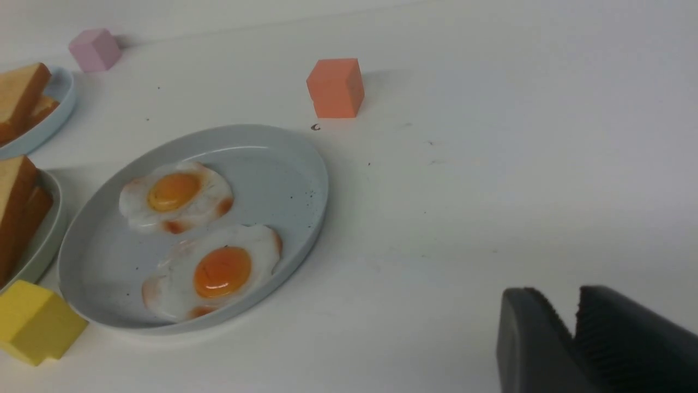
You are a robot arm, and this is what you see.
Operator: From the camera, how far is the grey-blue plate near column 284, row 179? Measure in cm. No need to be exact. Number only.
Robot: 37
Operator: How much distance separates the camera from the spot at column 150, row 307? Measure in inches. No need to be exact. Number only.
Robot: 12
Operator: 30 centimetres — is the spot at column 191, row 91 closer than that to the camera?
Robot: No.
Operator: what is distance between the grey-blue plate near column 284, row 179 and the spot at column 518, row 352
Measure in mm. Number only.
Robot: 302
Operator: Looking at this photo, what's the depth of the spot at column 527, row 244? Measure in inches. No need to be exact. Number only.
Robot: 12
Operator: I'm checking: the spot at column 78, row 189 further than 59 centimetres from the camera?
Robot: No.
